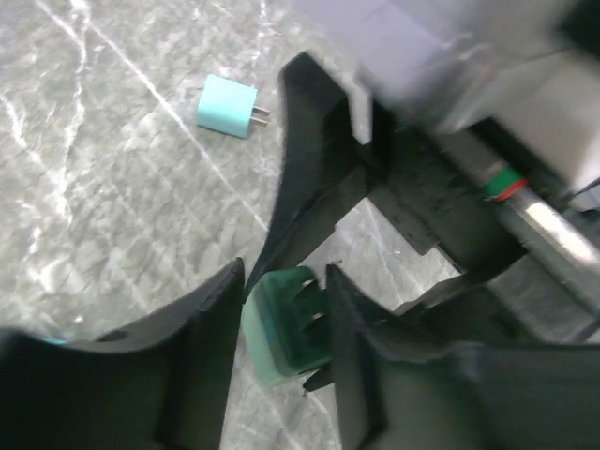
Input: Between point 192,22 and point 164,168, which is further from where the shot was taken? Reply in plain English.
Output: Ranking point 164,168 and point 192,22 by depth, the farther comes out as point 192,22.
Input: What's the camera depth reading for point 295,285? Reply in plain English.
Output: Looking through the camera, point 295,285 is about 151 mm away.
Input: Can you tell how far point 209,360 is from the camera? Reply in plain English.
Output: Relative to the camera, point 209,360 sits at a depth of 91 mm.
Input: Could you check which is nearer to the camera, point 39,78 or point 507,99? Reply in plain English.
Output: Of point 39,78 and point 507,99, the shallower in depth is point 507,99.
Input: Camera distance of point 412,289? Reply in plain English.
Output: Point 412,289 has a depth from the camera of 312 mm.
